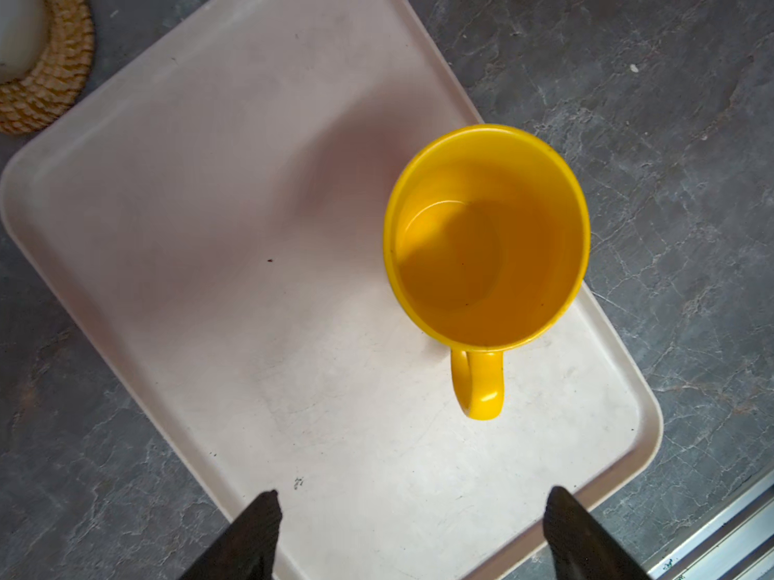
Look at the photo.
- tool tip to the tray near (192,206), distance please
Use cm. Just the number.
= 22.0
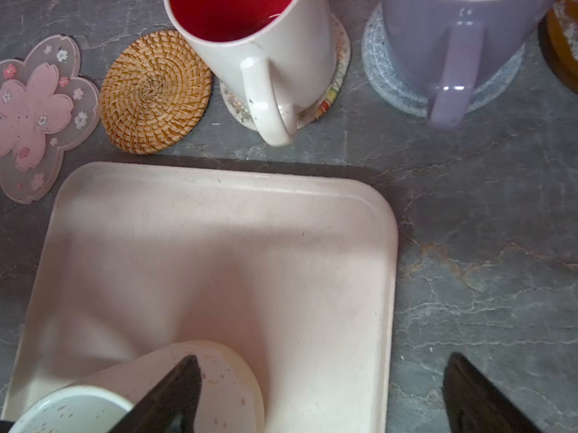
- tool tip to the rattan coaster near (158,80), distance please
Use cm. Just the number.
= 25.7
